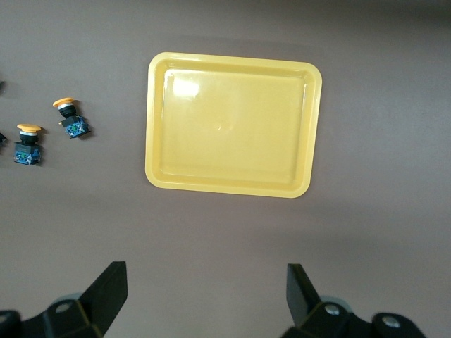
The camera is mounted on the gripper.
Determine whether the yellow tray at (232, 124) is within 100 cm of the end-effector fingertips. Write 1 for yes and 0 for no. 1
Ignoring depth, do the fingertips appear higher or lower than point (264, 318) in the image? higher
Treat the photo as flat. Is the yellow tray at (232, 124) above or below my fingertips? above
